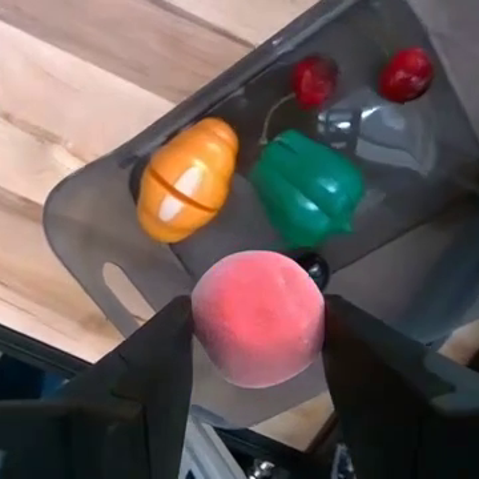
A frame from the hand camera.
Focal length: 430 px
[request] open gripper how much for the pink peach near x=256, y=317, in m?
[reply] Around 0.030 m
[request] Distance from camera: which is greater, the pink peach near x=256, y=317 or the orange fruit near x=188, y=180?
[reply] The orange fruit
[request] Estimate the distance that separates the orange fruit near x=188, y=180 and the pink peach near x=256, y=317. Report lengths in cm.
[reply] Around 12.7 cm
